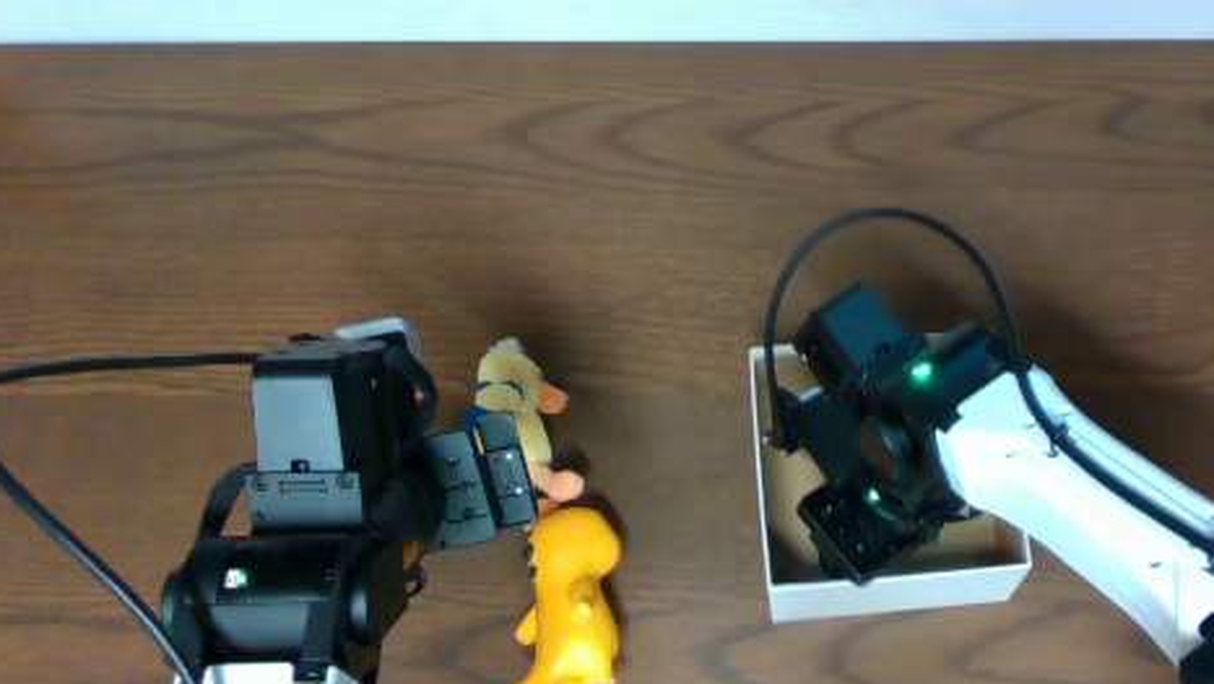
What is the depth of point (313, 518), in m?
0.529
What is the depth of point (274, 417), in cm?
51.8
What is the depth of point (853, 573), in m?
0.741
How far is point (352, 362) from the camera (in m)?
0.536
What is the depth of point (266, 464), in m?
0.523
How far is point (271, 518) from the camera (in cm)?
52.9
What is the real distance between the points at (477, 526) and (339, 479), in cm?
14.1
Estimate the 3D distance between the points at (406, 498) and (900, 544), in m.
0.311
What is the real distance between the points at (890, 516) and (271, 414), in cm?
36.2
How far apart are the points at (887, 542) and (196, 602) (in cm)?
41.4
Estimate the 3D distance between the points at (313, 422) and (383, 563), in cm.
6.9
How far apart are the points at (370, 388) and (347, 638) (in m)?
0.122
